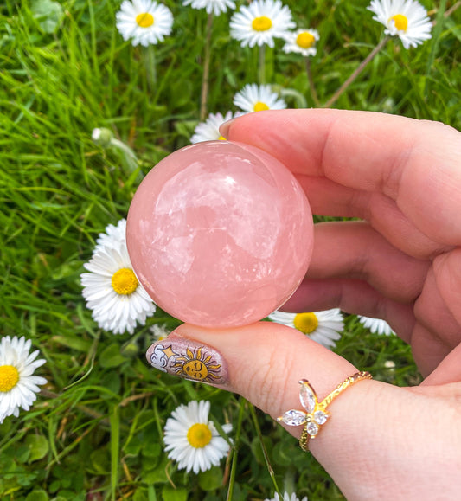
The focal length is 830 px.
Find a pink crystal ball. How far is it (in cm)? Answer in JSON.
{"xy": [220, 234], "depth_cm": 19.0}
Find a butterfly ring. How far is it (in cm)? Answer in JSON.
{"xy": [316, 408], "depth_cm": 18.9}
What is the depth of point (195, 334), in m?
0.203
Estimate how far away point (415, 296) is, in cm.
24.8
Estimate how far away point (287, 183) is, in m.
0.202
